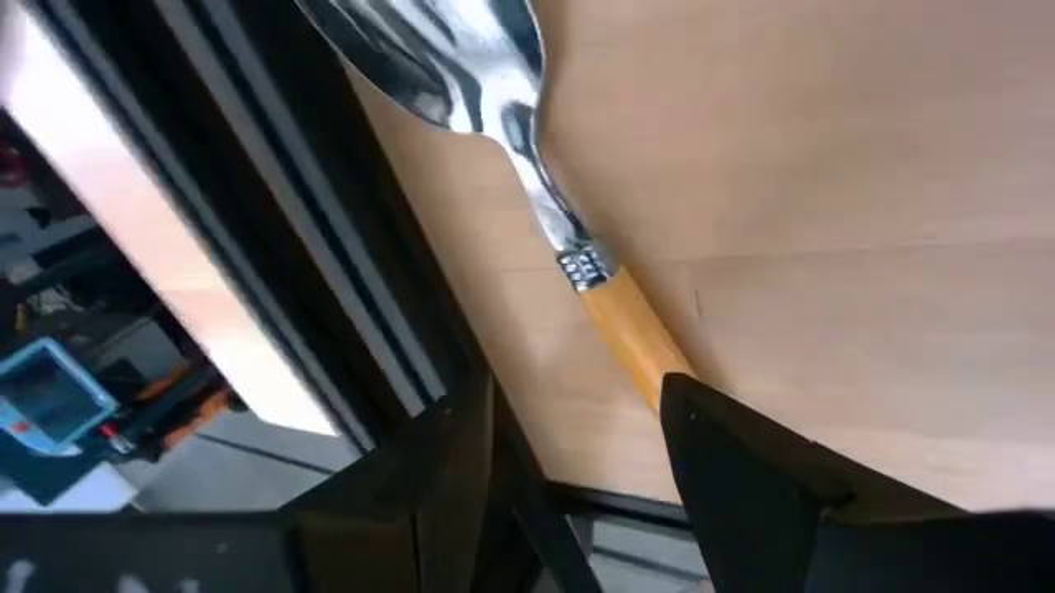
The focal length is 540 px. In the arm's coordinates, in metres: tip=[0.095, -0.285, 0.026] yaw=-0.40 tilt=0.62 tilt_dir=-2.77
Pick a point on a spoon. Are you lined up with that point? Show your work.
Spoon: at (544, 183)
Spot straight below the gripper: (613, 336)
Gap right in the image ≈ -0.020 m
Gap up in the image ≈ 0.030 m
Image right, in the arm's axes = (cos(yaw), sin(yaw)) = (cos(-0.40), sin(-0.40)) = (0.921, -0.389)
Image up, in the arm's axes = (-sin(yaw), cos(yaw)) = (0.389, 0.921)
Move = gap right × image right + gap up × image up = -0.020 × (0.921, -0.389) + 0.030 × (0.389, 0.921) = (-0.007, 0.035) m
Target = tip + move = (0.095, -0.285) + (-0.007, 0.035) = (0.088, -0.250) m
Distance to move = √((-0.007)² + 0.035²) = 0.036 m
Lined up (within 0.02 m)? 0.036 ≥ 0.02, so no
